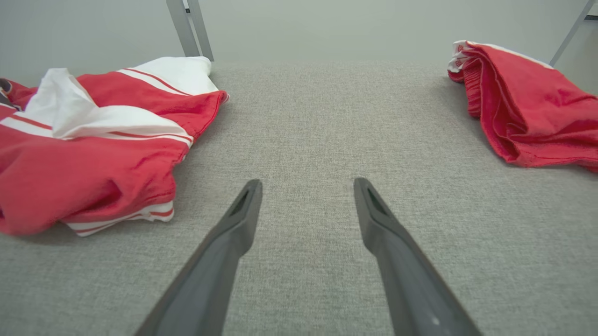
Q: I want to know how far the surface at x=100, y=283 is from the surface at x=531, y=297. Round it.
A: 25 cm
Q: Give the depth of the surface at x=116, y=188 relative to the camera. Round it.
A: 13 cm
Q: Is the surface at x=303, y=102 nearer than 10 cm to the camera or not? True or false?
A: false
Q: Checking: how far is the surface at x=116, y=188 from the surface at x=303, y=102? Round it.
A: 18 cm
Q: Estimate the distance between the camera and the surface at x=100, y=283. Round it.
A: 13 cm
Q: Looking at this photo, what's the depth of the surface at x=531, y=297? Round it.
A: 12 cm
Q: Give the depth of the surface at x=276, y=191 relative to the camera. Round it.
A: 17 cm
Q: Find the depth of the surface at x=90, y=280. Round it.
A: 13 cm
